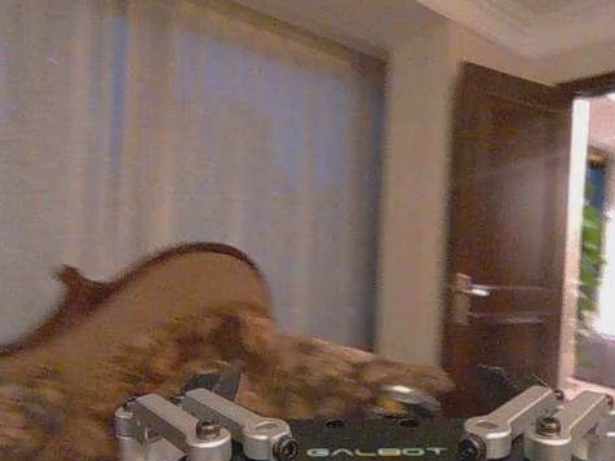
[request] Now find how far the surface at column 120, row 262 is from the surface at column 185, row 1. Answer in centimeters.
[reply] Best guess: 140.0cm.
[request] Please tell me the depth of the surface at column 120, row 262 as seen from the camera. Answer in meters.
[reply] Close to 2.495m.
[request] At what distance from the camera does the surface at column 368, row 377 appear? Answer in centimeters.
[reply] About 156.1cm.
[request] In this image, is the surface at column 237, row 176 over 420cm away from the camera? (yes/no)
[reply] no
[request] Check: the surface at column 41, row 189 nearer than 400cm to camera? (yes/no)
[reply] yes
